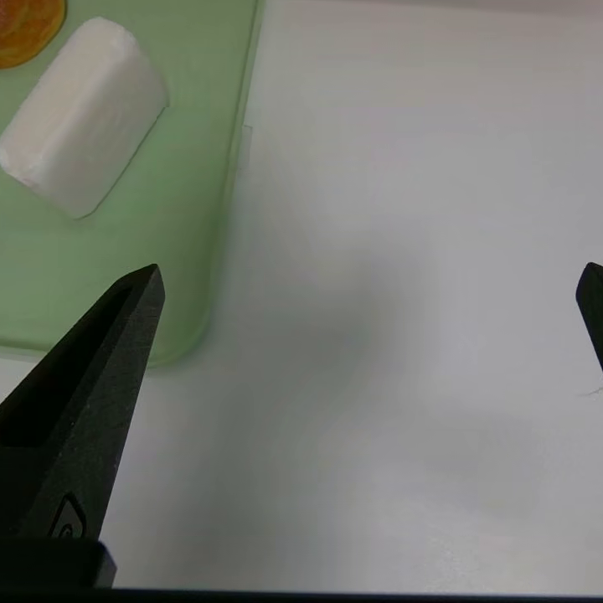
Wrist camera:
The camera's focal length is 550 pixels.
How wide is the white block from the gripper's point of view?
About 5.7 centimeters, judging by the image.
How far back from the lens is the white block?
Maybe 24.5 centimeters.
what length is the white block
Looks like 8.3 centimeters.
